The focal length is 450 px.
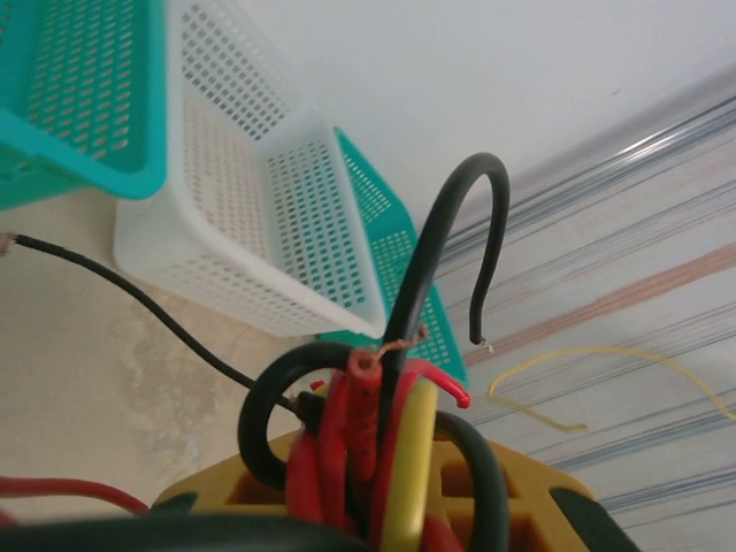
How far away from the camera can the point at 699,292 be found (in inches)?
29.29

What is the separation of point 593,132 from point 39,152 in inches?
37.14

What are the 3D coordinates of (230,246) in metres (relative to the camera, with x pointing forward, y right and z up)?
(0.265, -0.078, 0.016)

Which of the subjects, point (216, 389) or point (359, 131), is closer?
point (216, 389)

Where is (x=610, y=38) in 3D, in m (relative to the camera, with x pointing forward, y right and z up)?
(0.697, 0.388, 0.369)

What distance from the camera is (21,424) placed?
223mm

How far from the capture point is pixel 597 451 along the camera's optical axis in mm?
733

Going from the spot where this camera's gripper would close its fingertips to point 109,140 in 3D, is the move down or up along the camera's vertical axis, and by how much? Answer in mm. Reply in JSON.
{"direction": "up", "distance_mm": 108}

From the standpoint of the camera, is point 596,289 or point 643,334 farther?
point 596,289

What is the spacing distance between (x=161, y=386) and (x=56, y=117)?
185mm

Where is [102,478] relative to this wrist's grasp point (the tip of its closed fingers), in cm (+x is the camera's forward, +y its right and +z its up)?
(15.3, -14.6, -8.0)

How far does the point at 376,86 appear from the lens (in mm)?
663

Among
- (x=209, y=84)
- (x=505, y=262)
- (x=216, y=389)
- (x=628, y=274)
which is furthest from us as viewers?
(x=505, y=262)

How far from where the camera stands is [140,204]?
288 mm

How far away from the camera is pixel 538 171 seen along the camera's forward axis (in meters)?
0.92

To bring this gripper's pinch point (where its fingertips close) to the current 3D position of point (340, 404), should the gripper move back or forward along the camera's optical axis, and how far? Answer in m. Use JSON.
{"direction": "back", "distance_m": 0.022}

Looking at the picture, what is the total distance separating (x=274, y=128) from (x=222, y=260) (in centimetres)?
36.4

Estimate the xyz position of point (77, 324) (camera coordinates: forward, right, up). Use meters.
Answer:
(0.273, -0.176, -0.032)

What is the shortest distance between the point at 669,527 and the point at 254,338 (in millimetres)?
682

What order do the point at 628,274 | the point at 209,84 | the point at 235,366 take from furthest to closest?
the point at 628,274 > the point at 209,84 > the point at 235,366

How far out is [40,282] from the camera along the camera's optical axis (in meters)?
0.26

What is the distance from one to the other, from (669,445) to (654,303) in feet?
0.76

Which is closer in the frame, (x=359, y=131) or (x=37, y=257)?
(x=37, y=257)

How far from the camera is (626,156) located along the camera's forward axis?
86.2cm

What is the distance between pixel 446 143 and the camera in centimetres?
79.9

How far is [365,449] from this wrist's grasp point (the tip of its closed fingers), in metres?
0.03

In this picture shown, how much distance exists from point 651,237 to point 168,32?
0.83m
